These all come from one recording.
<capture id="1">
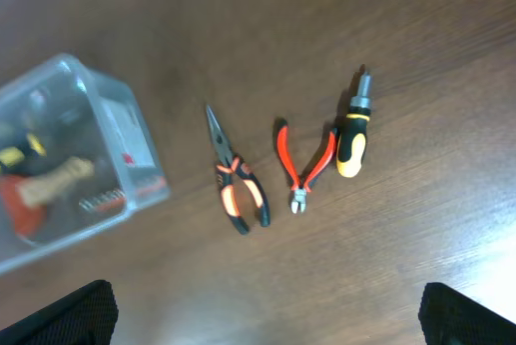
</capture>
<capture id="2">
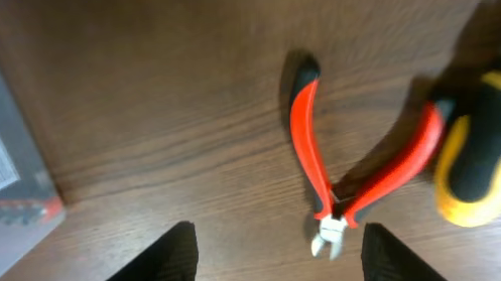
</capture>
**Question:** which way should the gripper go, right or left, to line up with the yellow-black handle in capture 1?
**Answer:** right

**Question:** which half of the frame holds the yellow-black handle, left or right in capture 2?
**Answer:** right

